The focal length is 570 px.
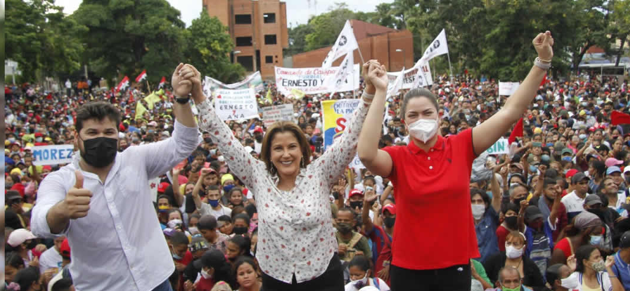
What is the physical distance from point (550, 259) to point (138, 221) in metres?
4.17

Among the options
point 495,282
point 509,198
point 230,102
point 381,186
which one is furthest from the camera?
point 230,102

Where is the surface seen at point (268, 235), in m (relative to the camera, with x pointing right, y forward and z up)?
(-0.22, 2.67, -0.42)

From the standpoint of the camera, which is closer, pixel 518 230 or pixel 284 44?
pixel 518 230

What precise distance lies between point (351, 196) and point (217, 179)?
6.96 feet

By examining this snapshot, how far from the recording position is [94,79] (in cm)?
6127

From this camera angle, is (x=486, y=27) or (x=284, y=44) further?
(x=284, y=44)

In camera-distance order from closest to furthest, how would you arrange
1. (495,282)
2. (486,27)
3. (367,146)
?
(367,146), (495,282), (486,27)

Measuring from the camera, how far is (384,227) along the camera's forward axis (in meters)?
5.78

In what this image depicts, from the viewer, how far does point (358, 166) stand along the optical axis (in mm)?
8802

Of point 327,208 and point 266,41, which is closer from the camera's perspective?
point 327,208

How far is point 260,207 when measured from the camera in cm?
271

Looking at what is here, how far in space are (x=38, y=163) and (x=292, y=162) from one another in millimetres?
7049

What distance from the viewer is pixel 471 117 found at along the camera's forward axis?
51.7 ft

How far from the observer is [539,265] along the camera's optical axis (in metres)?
5.38

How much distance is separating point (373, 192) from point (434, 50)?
12.9m

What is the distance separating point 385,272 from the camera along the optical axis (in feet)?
16.5

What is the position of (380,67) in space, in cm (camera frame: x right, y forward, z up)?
(30, 264, 36)

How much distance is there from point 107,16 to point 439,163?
44.5 meters

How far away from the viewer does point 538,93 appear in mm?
24611

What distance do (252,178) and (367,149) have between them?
2.25ft

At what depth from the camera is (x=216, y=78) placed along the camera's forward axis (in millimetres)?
52925

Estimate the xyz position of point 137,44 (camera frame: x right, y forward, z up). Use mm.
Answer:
(-13903, 45108, 7956)
